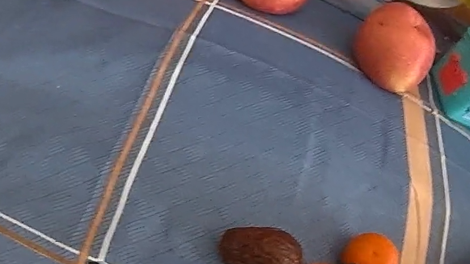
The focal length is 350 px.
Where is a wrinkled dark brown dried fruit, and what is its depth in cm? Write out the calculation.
Position in the image: (265, 256)
Edges: (221, 257), (302, 257)
Size in pixels = 302 - 221 = 81 px
Actual size ≈ 4.2 cm
Depth = focal length * actual size / size in pixels = 350 * 4.2 / 81 = 18.1 cm
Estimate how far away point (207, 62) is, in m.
0.237
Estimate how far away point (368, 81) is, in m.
0.276
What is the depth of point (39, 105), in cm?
19.5
